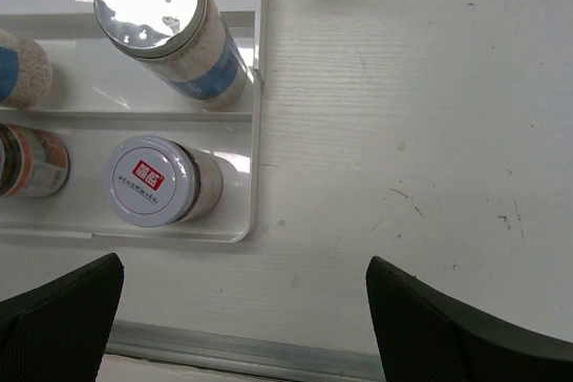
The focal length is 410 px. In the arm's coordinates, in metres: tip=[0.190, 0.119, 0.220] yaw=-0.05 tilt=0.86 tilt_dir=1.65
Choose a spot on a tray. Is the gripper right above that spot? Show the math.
Tray: pixel (105, 100)
Going straight down, the gripper lands at: (291, 229)
Error right in the picture ≈ -0.168 m
Error up in the picture ≈ 0.116 m
Picture right, in the arm's axes = (cos(yaw), sin(yaw)) = (cos(-0.05), sin(-0.05)) = (0.999, -0.050)
Picture up, in the arm's axes = (-sin(yaw), cos(yaw)) = (0.050, 0.999)
Move = error right × picture right + error up × picture up = -0.168 × (0.999, -0.050) + 0.116 × (0.050, 0.999) = (-0.162, 0.124) m
New position = tip + move = (0.190, 0.119) + (-0.162, 0.124) = (0.028, 0.243) m
Length of the move = √((-0.162)² + 0.124²) = 0.204 m
Lined up (within 0.02 m)? 0.204 ≥ 0.02, so no
